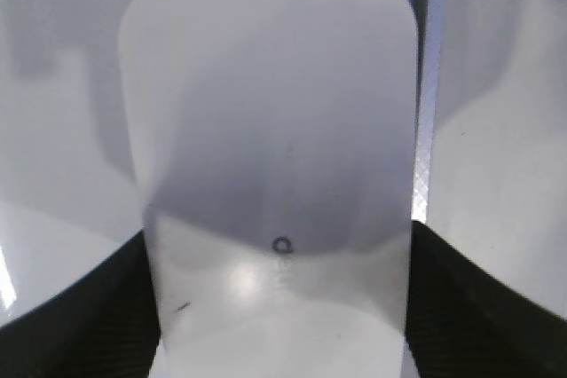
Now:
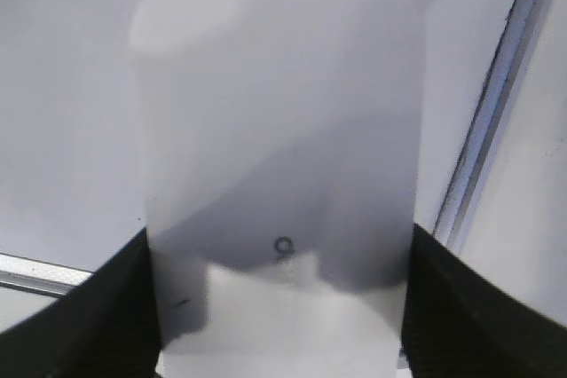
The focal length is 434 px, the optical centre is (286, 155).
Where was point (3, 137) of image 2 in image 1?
out of view
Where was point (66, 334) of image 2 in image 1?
on the gripper
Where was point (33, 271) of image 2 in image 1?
out of view
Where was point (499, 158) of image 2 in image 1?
[480, 3]
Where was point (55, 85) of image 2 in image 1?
out of view
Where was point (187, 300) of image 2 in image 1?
moved
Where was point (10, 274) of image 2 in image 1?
out of view
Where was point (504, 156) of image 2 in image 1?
out of view
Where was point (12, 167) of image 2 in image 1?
out of view
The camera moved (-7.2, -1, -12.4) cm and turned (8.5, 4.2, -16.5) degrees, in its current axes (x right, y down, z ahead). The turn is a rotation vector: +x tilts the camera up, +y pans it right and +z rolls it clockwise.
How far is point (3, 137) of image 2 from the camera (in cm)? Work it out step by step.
Same point in image 1: out of view, so can't triangulate
Depth by eye ~ 23.8 cm
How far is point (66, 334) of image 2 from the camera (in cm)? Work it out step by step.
Same point in image 1: it moves with the camera, so can't triangulate
Depth by eye ~ 6.9 cm
